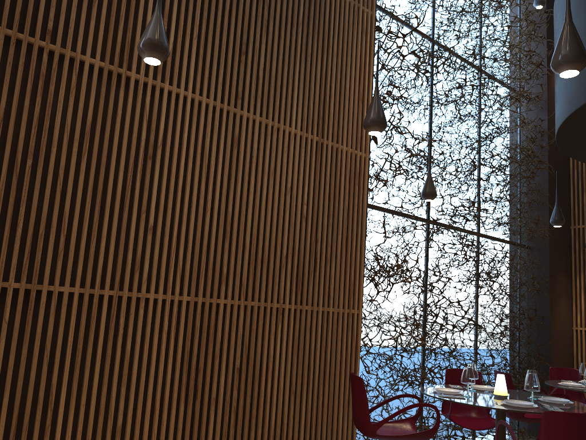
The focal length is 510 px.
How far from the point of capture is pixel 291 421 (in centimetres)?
526

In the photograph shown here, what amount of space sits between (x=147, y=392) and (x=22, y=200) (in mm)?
1876

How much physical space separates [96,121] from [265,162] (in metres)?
1.73

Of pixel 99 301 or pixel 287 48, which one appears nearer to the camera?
pixel 99 301

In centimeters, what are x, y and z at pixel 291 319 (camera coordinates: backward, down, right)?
(-536, 91, -2)

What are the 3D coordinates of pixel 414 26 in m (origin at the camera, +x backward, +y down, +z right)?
(-7.91, -3.23, 1.90)

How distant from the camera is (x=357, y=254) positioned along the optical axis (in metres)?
6.06

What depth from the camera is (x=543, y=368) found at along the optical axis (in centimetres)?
870

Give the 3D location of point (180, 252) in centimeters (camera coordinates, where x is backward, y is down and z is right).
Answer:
(-463, 18, -103)

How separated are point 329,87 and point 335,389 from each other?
351 centimetres

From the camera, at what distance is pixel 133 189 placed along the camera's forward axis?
4458 millimetres

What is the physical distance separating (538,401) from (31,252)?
499 centimetres

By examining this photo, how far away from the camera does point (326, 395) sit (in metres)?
5.58

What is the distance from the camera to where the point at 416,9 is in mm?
7401

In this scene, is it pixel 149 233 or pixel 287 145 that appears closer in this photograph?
pixel 149 233

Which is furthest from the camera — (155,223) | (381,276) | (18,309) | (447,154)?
(447,154)

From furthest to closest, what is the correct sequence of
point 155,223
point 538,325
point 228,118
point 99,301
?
point 538,325 > point 228,118 > point 155,223 > point 99,301

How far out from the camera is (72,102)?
163 inches

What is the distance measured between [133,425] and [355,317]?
2.74m

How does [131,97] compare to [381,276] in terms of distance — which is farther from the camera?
[381,276]

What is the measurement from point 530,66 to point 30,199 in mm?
8783

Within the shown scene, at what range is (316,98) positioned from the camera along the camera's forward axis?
19.2 ft

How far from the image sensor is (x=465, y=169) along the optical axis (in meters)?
8.17
